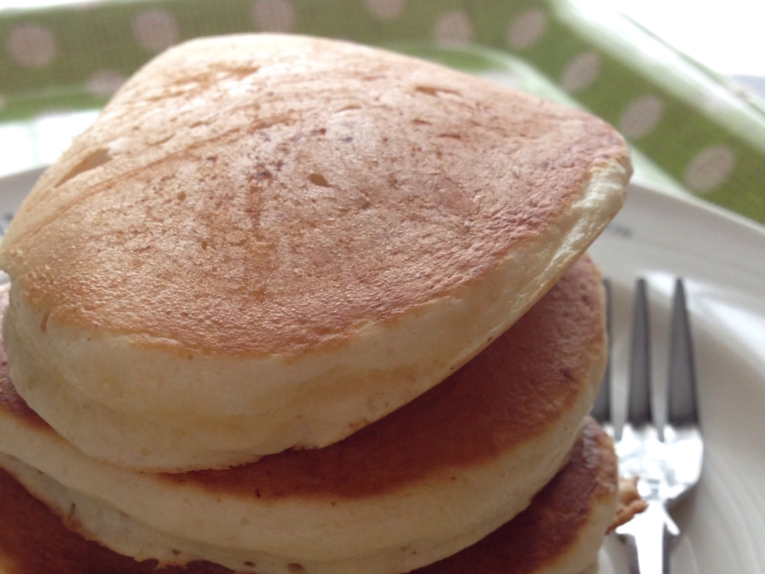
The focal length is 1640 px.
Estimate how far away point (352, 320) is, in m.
0.204
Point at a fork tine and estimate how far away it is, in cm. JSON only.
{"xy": [681, 365], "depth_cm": 30.1}
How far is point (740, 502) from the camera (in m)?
0.279
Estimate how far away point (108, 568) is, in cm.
23.4
